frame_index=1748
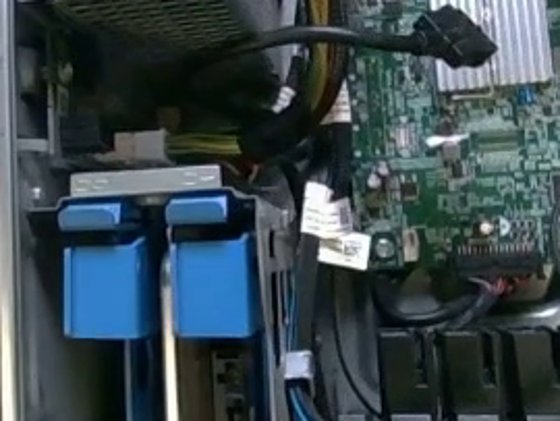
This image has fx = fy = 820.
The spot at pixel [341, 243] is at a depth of three hundred three millimetres.
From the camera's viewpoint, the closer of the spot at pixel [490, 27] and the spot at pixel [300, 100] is the spot at pixel [300, 100].
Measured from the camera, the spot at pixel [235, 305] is two hundred twenty-seven millimetres away.
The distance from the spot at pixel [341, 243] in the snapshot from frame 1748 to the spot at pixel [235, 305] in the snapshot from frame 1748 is eighty-five millimetres.
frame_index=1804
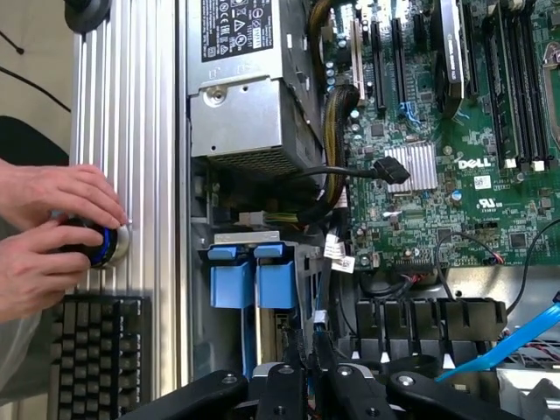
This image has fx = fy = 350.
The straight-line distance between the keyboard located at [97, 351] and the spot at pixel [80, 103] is three hundred thirty-four millimetres.
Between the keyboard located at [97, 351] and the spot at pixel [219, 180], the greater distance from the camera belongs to the keyboard located at [97, 351].
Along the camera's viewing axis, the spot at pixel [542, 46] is three hundred six millimetres out.
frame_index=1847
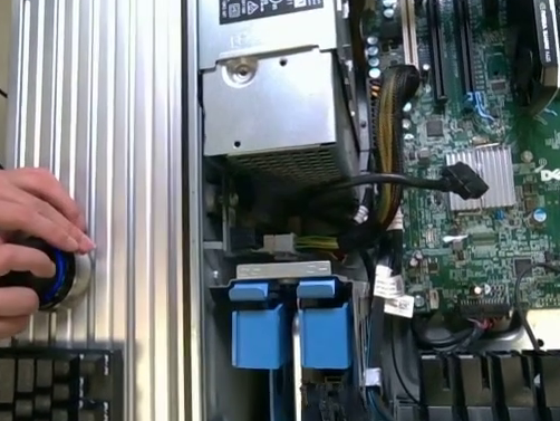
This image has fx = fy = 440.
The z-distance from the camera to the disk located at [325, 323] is one hundred ninety-two millimetres.
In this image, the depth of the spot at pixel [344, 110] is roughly two hundred thirty-seven millimetres.
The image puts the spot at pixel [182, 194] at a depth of two hundred five millimetres.
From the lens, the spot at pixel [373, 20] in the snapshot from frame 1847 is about three hundred fifty-four millimetres away.
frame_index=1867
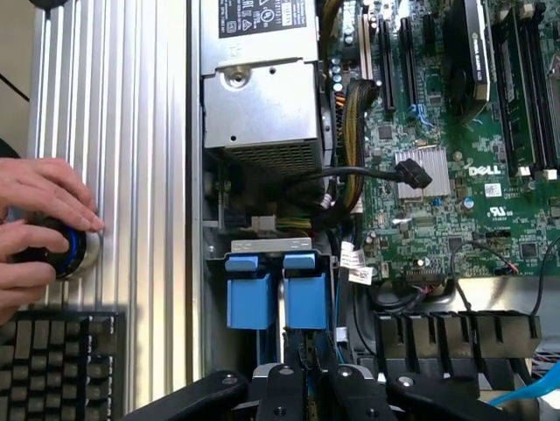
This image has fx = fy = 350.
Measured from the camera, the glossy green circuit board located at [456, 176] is three hundred eight millimetres away.
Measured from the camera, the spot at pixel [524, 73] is two hundred eighty-eight millimetres away.
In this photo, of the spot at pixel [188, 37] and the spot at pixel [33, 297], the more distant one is the spot at pixel [33, 297].
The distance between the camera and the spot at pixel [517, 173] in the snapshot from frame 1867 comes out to two hundred eighty-eight millimetres.
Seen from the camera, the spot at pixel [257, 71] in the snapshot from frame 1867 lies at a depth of one hundred ninety-one millimetres.
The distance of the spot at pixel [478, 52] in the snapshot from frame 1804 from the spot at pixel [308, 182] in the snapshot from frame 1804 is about two hundred millimetres.
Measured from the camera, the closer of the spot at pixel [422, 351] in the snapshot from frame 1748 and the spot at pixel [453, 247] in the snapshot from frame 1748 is the spot at pixel [422, 351] in the snapshot from frame 1748.
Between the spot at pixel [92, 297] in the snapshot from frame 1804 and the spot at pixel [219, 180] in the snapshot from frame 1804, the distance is two hundred seventy-one millimetres.
